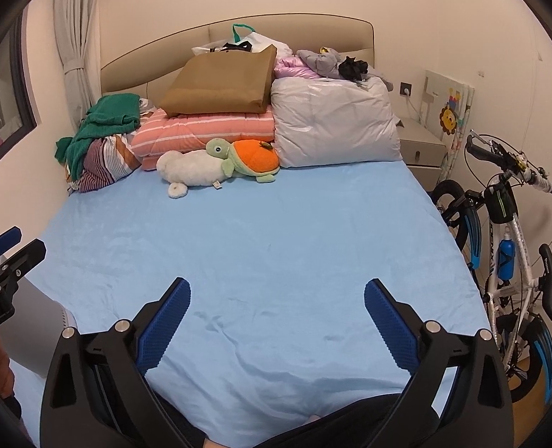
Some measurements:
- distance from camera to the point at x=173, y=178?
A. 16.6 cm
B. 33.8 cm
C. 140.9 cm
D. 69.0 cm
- D. 69.0 cm
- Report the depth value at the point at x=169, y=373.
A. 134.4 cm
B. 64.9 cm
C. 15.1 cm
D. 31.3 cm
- D. 31.3 cm
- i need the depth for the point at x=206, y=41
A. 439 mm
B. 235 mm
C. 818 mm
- C. 818 mm
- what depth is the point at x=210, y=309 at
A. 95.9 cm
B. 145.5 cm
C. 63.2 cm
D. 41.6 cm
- D. 41.6 cm
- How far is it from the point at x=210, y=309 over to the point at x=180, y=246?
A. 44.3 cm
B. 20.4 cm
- B. 20.4 cm
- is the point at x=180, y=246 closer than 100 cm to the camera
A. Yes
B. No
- A. Yes
